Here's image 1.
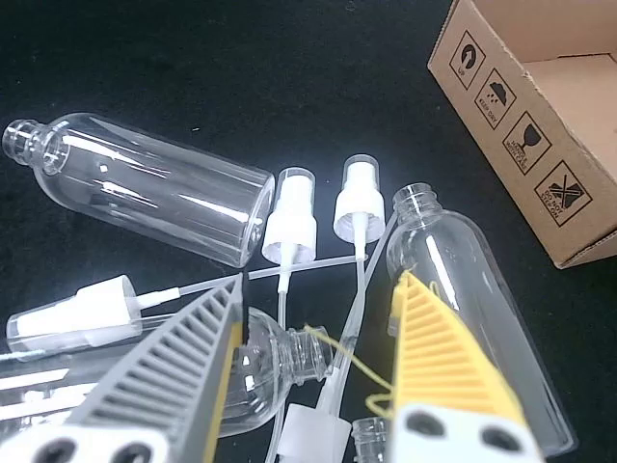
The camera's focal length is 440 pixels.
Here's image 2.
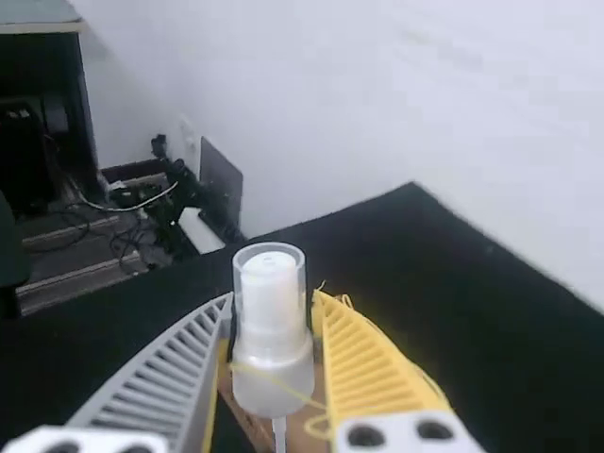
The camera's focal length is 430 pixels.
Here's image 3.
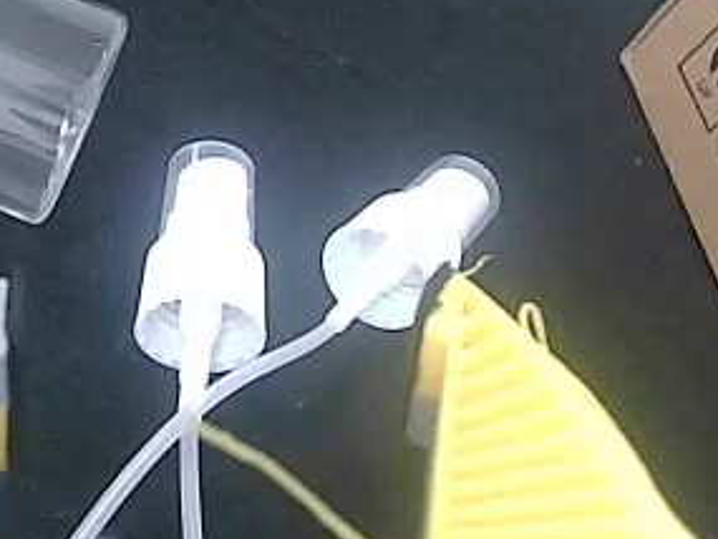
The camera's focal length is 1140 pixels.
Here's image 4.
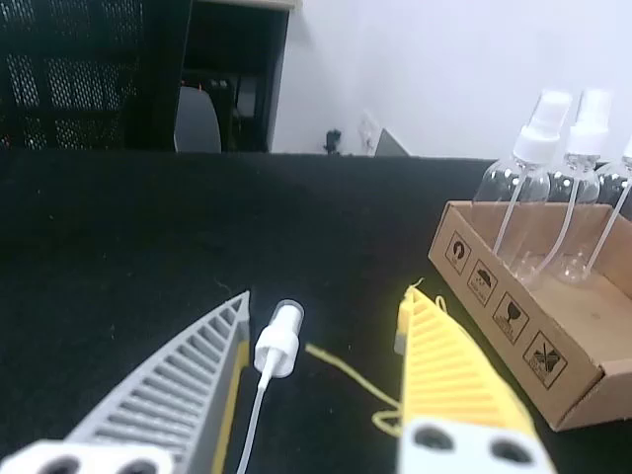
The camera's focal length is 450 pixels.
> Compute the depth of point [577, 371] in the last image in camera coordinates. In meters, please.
0.225
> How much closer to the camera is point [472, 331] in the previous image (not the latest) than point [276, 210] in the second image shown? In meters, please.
1.088
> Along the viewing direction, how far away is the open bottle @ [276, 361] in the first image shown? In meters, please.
0.158
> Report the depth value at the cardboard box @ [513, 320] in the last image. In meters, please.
0.271
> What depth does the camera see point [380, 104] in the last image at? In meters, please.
1.630
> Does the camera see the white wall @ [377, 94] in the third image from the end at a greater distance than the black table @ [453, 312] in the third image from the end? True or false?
True.
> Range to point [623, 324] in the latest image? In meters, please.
0.335
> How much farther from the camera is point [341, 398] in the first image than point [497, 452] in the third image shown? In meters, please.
0.061
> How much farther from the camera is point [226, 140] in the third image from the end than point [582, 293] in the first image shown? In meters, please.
1.127
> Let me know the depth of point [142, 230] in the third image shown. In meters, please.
0.233
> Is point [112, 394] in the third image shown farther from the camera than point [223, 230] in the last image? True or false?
False.
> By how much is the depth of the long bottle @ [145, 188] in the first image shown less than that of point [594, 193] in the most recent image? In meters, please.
0.141
